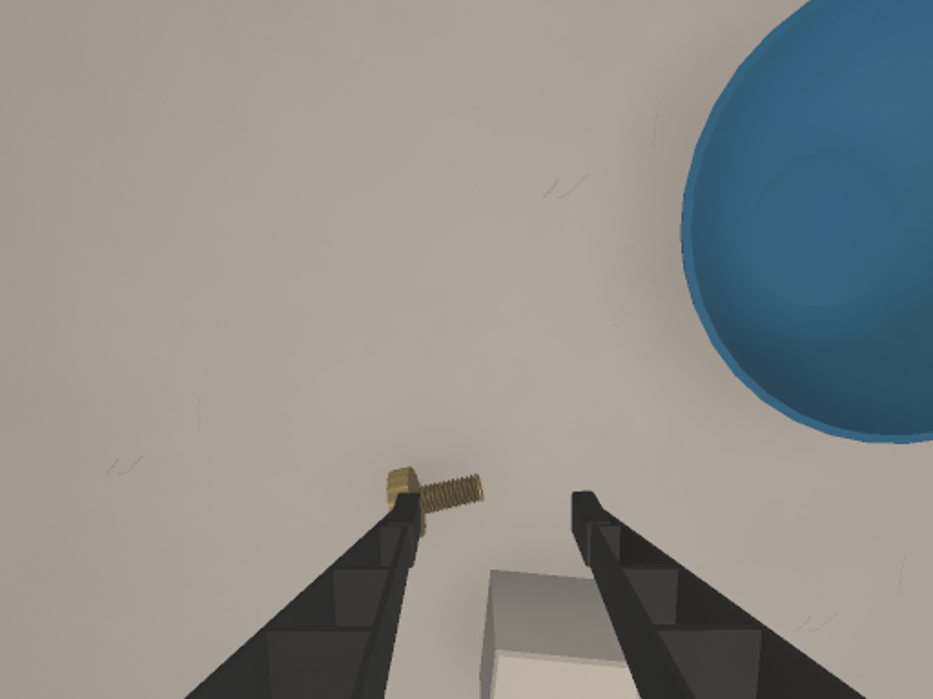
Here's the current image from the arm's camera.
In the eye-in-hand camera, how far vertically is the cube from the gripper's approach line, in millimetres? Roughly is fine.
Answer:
I'd say 56 mm down.
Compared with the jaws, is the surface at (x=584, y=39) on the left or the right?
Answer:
Easy: right.
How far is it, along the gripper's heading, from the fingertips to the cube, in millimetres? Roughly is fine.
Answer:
That'd be 11 mm.
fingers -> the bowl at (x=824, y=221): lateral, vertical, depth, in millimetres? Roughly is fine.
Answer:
Move 133 mm right, 98 mm up and 52 mm forward.
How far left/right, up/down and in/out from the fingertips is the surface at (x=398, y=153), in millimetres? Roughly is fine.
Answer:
You'd move 38 mm left, 125 mm up and 58 mm forward.
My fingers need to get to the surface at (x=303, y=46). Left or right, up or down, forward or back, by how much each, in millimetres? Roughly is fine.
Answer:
74 mm left, 166 mm up and 58 mm forward to get there.
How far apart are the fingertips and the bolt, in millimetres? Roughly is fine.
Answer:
Close to 45 mm.
